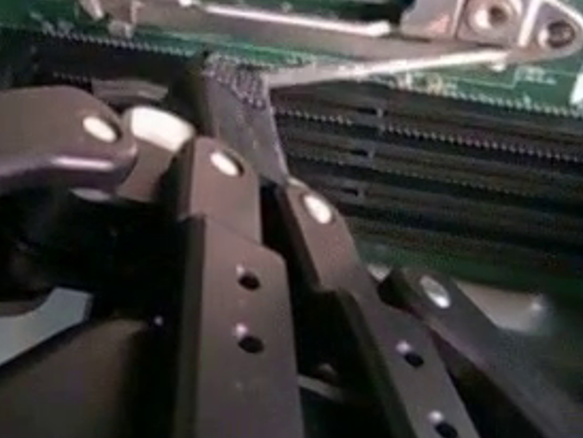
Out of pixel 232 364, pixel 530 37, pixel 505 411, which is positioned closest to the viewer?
pixel 232 364

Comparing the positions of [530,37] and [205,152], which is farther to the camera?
[530,37]

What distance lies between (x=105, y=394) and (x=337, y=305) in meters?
0.04

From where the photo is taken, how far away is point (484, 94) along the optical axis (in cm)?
16.8

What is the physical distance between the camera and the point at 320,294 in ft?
0.36

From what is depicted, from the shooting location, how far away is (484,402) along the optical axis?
0.11m

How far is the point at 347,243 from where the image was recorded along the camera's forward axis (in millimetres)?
127

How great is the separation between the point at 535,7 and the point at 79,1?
3.32 inches

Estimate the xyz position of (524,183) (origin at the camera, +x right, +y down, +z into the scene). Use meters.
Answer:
(0.044, -0.007, 0.173)

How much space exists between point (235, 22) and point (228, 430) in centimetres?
10.0

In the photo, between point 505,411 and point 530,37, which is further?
point 530,37

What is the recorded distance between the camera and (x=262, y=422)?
7.6 centimetres

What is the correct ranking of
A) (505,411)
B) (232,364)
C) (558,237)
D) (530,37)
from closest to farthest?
(232,364), (505,411), (530,37), (558,237)

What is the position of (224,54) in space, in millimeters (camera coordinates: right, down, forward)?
(-13, -33, 167)

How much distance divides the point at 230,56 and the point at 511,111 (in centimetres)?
5.5

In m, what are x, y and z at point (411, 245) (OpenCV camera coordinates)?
(0.025, 0.005, 0.189)

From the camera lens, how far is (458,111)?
6.54 inches

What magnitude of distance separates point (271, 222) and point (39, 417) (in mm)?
58

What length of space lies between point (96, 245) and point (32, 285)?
0.01 metres

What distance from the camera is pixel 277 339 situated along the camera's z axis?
0.09 meters

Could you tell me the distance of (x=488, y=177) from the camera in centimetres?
17.3

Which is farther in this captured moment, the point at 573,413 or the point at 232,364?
the point at 573,413

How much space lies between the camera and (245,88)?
0.15 meters
